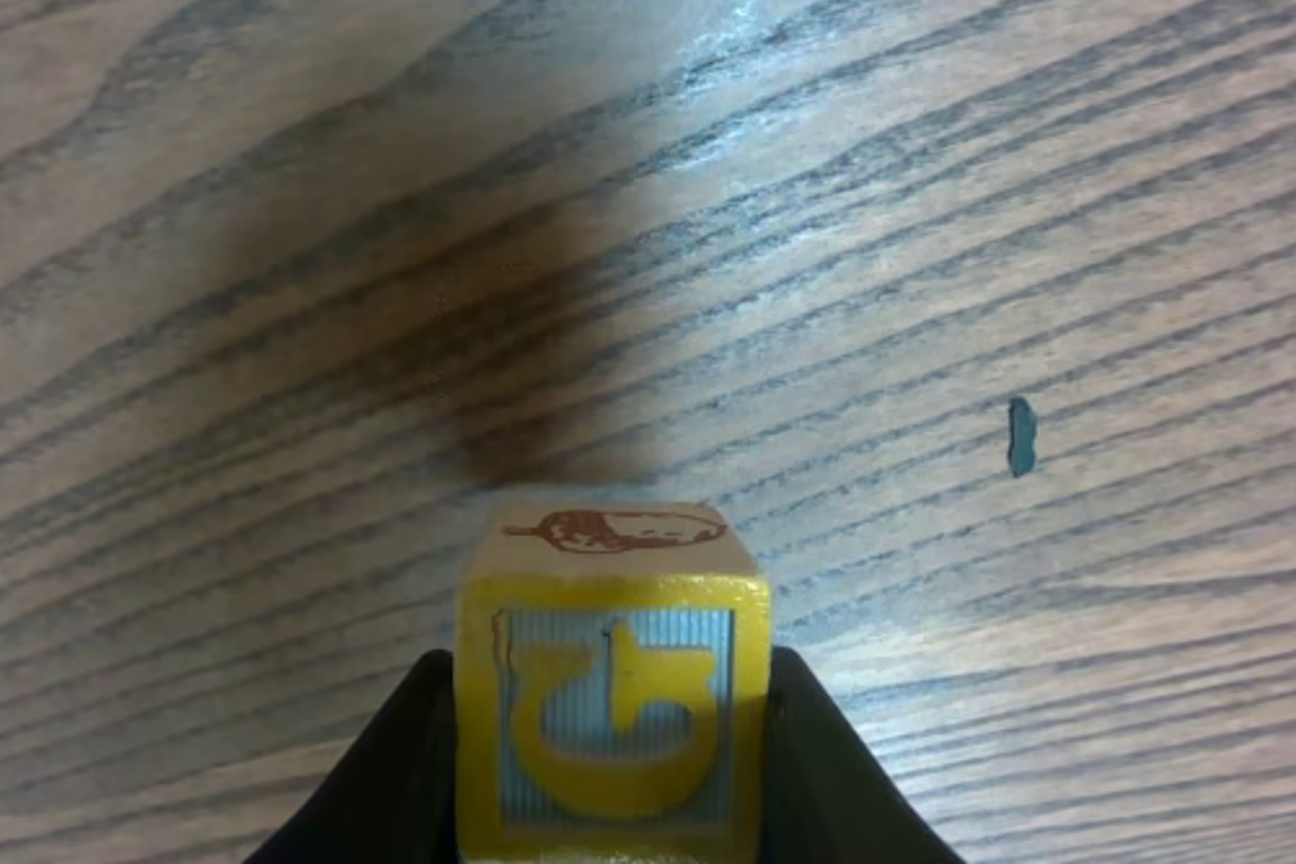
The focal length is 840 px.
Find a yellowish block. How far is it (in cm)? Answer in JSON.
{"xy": [611, 648], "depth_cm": 7.6}
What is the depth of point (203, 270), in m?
0.123
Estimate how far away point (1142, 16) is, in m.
0.117
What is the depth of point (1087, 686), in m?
0.146
